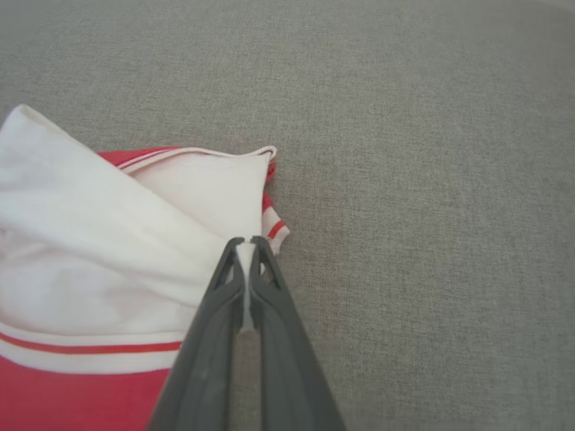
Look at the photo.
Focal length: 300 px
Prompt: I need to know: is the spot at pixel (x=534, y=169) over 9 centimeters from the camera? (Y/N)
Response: Y

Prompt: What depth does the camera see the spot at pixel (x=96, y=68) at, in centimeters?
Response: 21.5 centimeters, roughly.

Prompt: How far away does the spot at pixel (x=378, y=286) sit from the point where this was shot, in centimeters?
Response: Approximately 15.0 centimeters.

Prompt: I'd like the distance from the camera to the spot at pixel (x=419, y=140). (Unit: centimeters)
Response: Somewhere near 19.3 centimeters.

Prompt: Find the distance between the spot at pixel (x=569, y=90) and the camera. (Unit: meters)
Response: About 0.231 meters.

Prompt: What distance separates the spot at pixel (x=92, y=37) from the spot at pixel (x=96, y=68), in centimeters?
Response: About 4.7 centimeters, straight-line.

